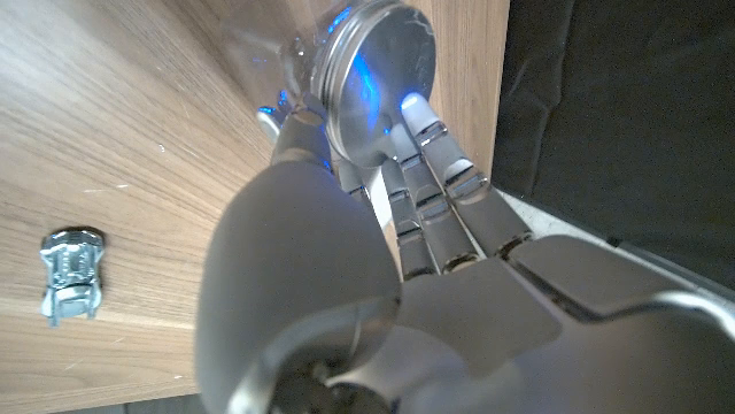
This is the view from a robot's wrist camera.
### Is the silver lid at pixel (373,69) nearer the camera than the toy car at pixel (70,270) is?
Yes.

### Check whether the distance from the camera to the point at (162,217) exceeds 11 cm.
Yes.

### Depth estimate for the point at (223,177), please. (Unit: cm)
21.8 cm.

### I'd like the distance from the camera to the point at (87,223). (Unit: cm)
17.4 cm.

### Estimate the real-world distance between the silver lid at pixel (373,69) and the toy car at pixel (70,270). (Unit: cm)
23.8 cm.

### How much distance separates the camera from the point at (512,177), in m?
0.573 m.

